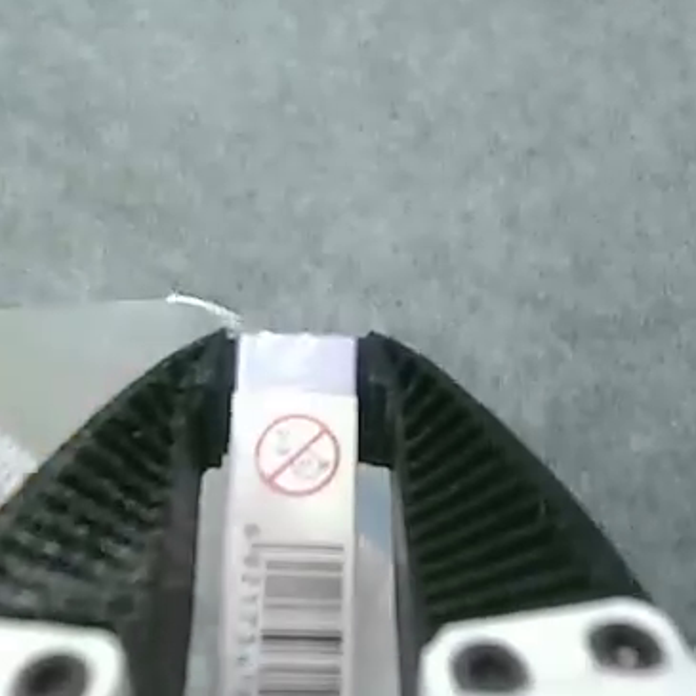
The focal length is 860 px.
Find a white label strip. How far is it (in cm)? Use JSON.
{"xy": [292, 458], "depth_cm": 12.2}
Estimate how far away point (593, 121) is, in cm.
34.7
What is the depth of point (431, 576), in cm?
8.9
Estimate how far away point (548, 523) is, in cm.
9.5
